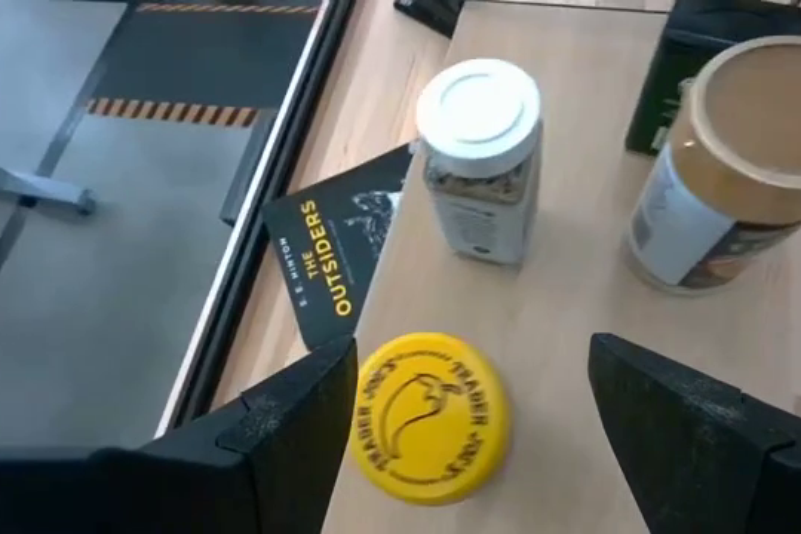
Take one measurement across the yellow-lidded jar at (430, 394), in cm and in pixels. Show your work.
Actual size ~ 4.8 cm
Edges: (430, 333), (430, 505)
Size in pixels = 505 - 333 = 172 px
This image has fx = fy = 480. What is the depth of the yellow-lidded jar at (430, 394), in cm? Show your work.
Distance = focal length * actual size / size in pixels = 480 * 4.8 / 172 = 13.4 cm
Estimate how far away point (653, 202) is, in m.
0.20
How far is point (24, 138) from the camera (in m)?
1.74
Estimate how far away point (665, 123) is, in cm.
24.1
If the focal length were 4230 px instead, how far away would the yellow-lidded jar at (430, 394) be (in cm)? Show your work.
Distance = focal length * actual size / size in pixels = 4230 * 4.8 / 172 = 118.0 cm
